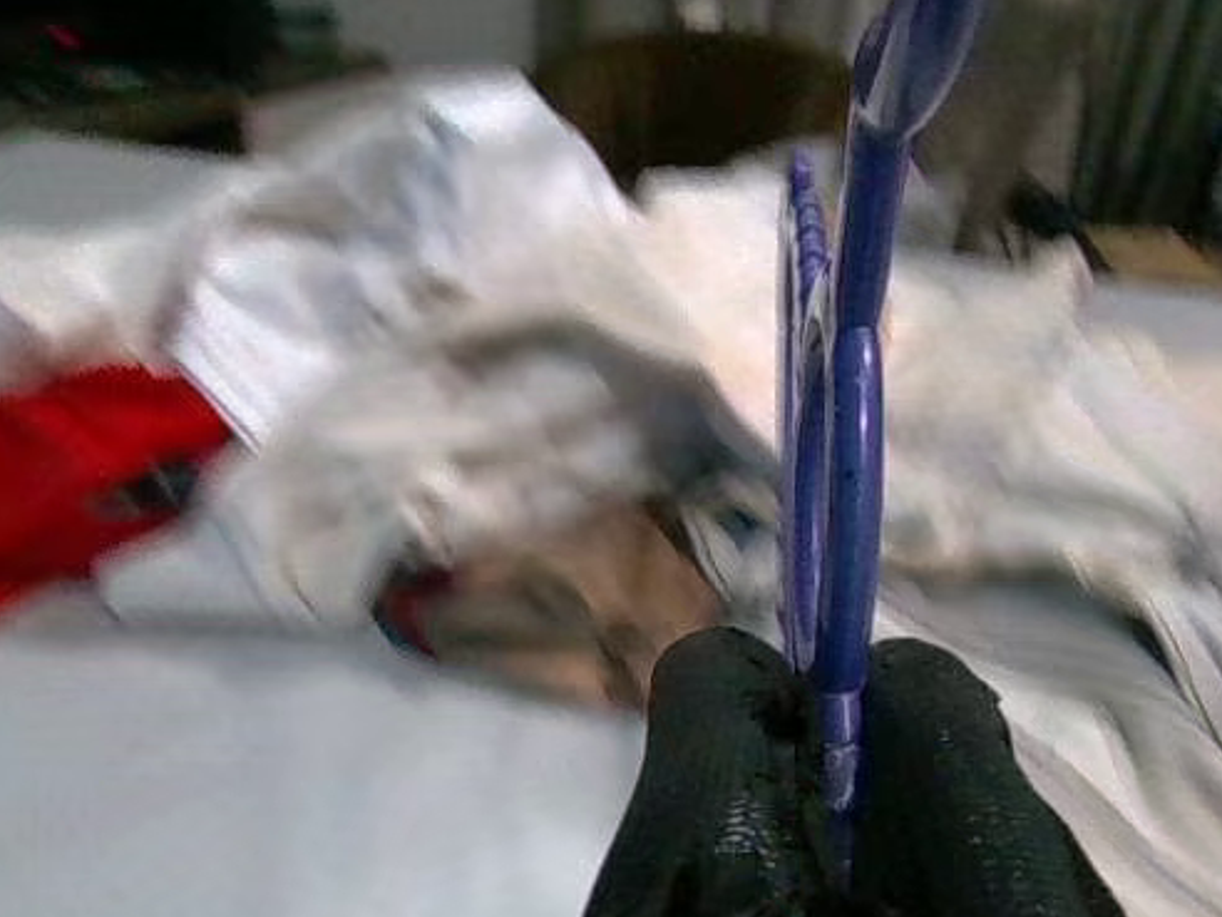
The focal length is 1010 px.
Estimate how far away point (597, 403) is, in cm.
33.3
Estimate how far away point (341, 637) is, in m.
0.305
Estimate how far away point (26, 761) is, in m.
0.253
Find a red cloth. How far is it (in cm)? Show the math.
Location: (36, 463)
Edge pixels: (26, 394), (96, 558)
Size in the image = sqrt((96 - 26)^2 + (558 - 394)^2) = 178 px
Actual size: about 5.2 cm
Depth = focal length * actual size / size in the image = 1010 * 5.2 / 178 = 29.5 cm
